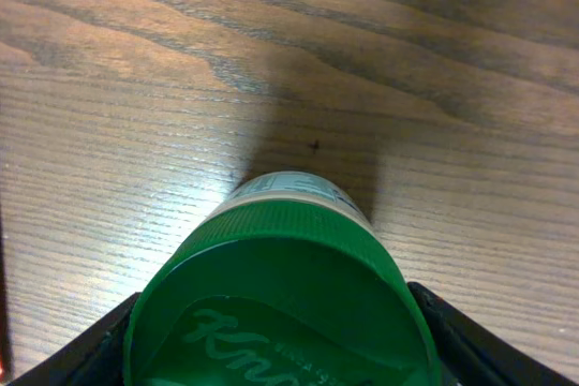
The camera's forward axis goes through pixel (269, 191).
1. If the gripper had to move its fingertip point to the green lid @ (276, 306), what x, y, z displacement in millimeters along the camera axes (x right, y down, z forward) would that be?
[2, -12, -26]
